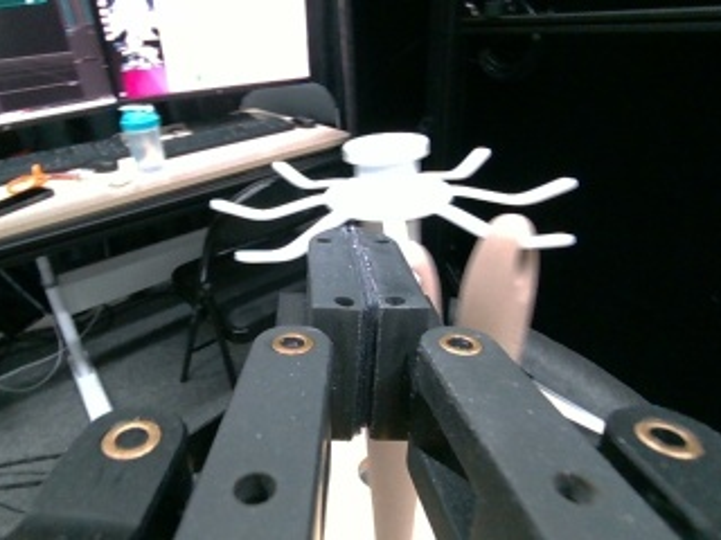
Checking: how far is pixel 622,307 from my camera right now?
=> 1.32 m
In this image, is pixel 442,93 over 0.71 m away from the camera? (yes/no)
=> Yes
Need depth of pixel 116,160 from the camera.
=> 1.25 m
From where this photo was taken, how far away is pixel 172,293?
=> 2.10 m
quick q: pixel 447,156 under 3 m from the cam? (yes/no)
=> Yes
How far back from the lens is pixel 541,97?
=> 1.26 m
Please report the distance between the lens and pixel 163,190.
=> 1.13 m
